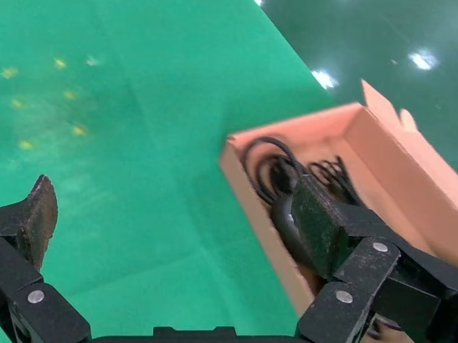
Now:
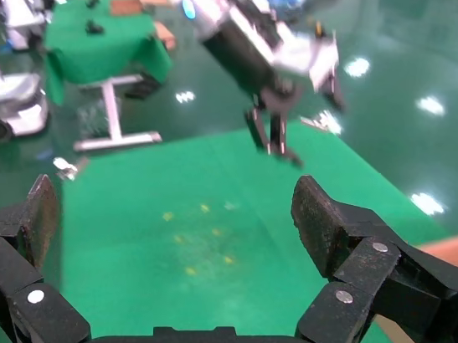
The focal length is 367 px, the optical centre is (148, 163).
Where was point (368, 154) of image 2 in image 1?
[279, 21]
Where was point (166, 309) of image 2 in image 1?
out of view
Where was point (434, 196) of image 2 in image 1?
[332, 69]
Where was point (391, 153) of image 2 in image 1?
[300, 22]
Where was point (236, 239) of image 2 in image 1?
[93, 104]
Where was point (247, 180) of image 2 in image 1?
[122, 30]
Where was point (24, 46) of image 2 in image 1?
out of view
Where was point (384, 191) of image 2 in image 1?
[279, 51]
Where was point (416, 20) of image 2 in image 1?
out of view
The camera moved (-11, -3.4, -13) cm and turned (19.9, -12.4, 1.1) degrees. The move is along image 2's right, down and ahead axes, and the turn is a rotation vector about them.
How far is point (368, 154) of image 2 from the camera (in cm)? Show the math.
In image 1: (279, 21)
Lens distortion: small
Without the rotation = (279, 21) rotated by (-19.9, 12.4, -1.1) degrees = (362, 145)
Shift in y = 145 - 154 = -9 px, too small to triangulate
Estimated depth ≈ 160.6 cm
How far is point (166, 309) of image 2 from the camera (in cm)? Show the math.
In image 1: out of view, so can't triangulate
Estimated depth ≈ 50.0 cm
